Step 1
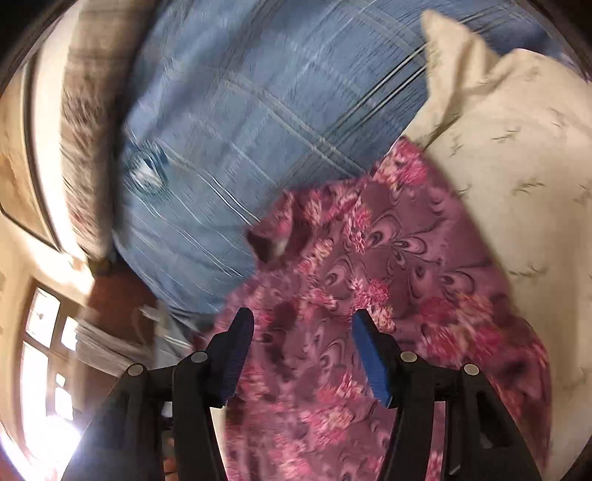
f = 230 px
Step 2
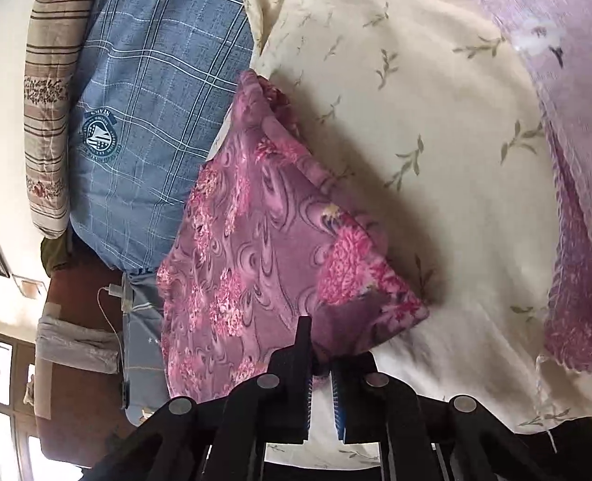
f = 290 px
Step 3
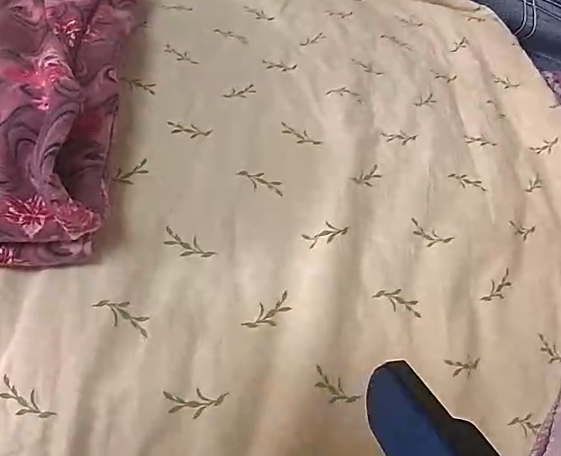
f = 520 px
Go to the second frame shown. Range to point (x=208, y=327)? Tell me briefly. The estimated depth of point (x=208, y=327) from the camera is 246 millimetres.
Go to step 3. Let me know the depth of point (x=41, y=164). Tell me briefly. Measured from the camera, point (x=41, y=164) is 240 millimetres away.
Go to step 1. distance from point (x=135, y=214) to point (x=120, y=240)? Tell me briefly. Point (x=120, y=240) lies at a distance from point (x=135, y=214) of about 185 millimetres.
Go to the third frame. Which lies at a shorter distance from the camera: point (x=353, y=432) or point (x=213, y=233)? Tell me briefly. Between point (x=213, y=233) and point (x=353, y=432), the nearer to the camera turns out to be point (x=353, y=432).
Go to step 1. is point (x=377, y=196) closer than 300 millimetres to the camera yes
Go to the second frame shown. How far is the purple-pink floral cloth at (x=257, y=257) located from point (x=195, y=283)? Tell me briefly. The purple-pink floral cloth at (x=257, y=257) and point (x=195, y=283) sit about 162 millimetres from each other.
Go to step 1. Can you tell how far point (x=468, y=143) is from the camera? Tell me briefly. Point (x=468, y=143) sits 125 millimetres from the camera.
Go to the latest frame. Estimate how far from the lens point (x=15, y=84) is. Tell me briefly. The estimated depth of point (x=15, y=84) from the camera is 260 millimetres.
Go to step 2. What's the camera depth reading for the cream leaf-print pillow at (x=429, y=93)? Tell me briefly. The cream leaf-print pillow at (x=429, y=93) appears at a camera distance of 111 millimetres.
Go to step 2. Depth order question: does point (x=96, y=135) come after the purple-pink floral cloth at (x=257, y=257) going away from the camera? yes
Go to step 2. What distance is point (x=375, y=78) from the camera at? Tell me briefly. The distance between the lens and point (x=375, y=78) is 139 millimetres.
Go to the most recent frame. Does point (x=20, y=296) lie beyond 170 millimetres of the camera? yes
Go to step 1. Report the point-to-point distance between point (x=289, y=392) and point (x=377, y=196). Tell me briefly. In the real scene, point (x=289, y=392) and point (x=377, y=196) are separated by 219 millimetres, point to point.
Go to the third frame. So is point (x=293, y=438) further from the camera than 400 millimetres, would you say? no
